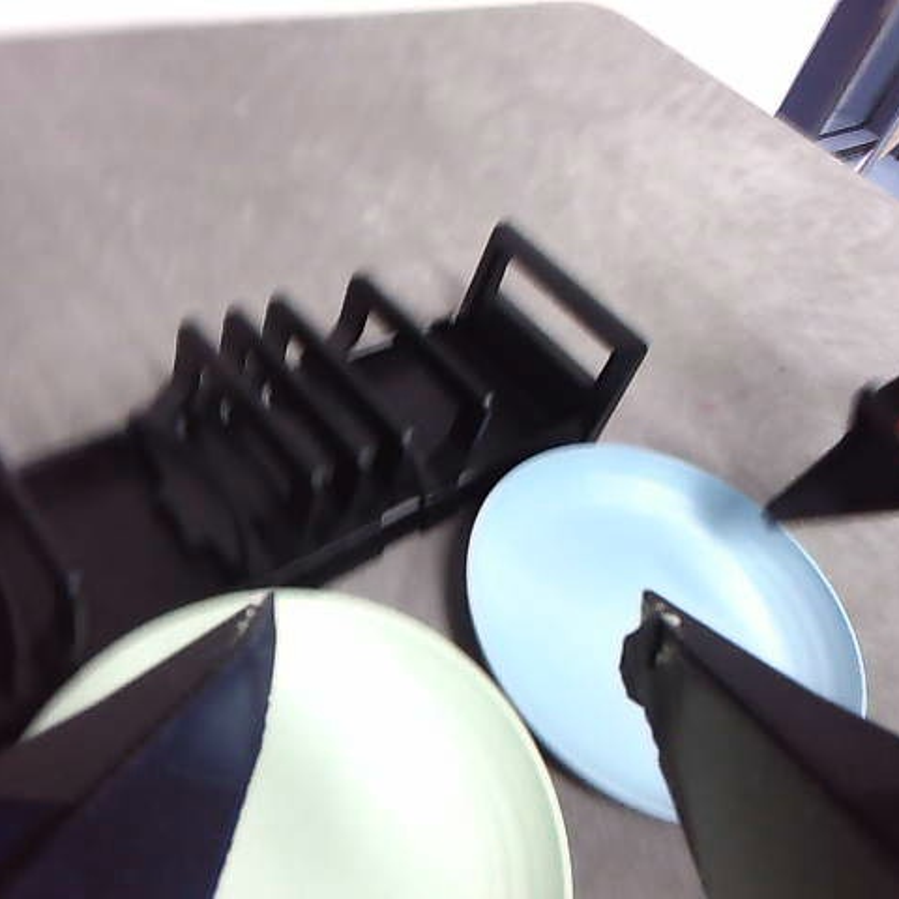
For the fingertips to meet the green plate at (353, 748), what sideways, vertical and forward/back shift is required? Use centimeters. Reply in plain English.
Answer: That's 4.2 centimetres left, 16.2 centimetres down and 16.6 centimetres forward.
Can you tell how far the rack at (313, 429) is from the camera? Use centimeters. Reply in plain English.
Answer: Around 36.9 centimetres.
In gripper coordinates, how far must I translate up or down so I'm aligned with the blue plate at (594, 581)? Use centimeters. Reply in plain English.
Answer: The gripper's vertical error to the blue plate at (594, 581), expressed in its own frame, is 14.4 centimetres down.
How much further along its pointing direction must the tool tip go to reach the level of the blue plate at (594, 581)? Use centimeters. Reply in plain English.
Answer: About 27.0 centimetres, forward only.
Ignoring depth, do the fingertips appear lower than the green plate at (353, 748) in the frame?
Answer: No.
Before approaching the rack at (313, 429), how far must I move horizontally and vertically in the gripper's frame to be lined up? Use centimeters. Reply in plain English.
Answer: Aligning the claw with the rack at (313, 429) in the gripper's frame takes 6.3 centimetres left and 4.9 centimetres down.
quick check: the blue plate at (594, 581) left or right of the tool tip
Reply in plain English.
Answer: My answer: right.
